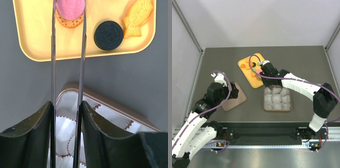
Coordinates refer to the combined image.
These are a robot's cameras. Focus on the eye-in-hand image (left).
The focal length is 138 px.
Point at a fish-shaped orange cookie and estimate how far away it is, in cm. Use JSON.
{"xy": [137, 18], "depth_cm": 20.8}
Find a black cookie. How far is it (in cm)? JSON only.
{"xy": [108, 35], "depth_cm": 21.8}
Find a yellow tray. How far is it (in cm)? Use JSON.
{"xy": [63, 46], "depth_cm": 23.6}
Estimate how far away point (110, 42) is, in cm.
22.0
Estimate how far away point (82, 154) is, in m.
0.25
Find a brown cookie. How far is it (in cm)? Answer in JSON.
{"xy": [69, 21], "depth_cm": 22.0}
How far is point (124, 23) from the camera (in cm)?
21.4
